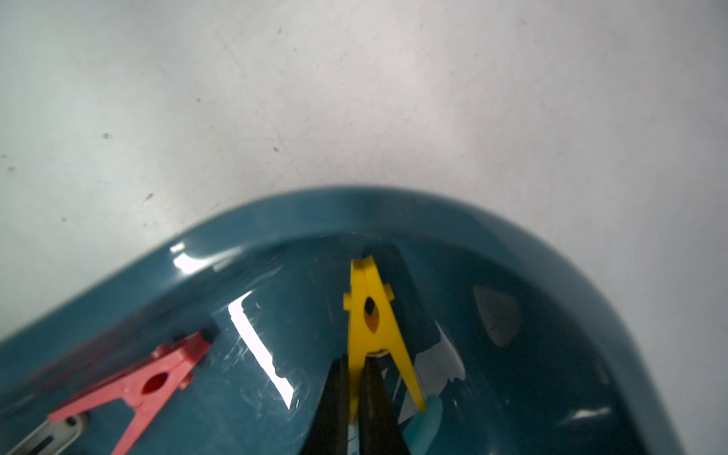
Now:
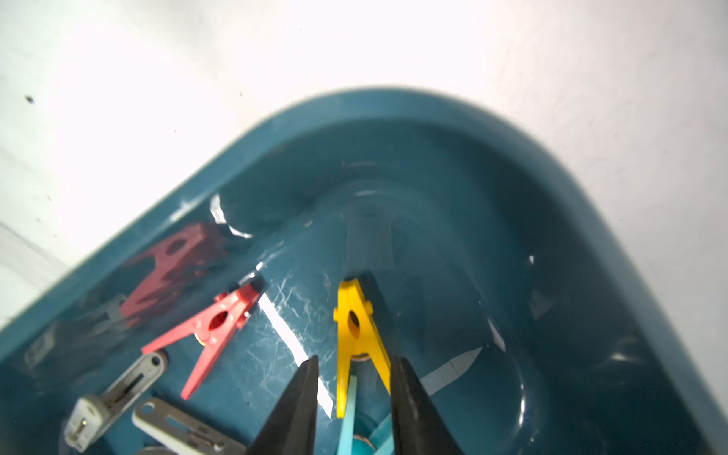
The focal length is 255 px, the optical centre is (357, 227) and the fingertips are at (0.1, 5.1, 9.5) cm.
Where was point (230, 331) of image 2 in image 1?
[171, 394]
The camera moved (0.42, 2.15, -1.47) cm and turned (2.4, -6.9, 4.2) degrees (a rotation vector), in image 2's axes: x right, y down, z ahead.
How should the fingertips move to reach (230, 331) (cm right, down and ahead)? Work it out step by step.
In image 1: (171, 394)
Lens distortion: small
Without the rotation = (171, 394) rotated by (-2.4, 6.9, -4.2) degrees = (222, 408)
Parallax in y = 408 - 331 = 77 px
Pixels from centre = 408 - 227 = 181 px
Depth = (focal length × move down - pixels from centre × move ahead) / parallax = (255 × 2.15 - 181 × (-1.47)) / 77 = (548.25 - (-266.07)) / 77 = 814.32 / 77 = 10.6 cm
Right of the camera ≈ -5.3 cm
Down from the camera ≈ 4.0 cm
From the fingertips = (right, down, depth) - fingertips = (-5.3, 4.0, 10.6) - (0.1, 5.1, 9.5) = (-5.4, -1.1, 1.1) cm
Between the fingers? no
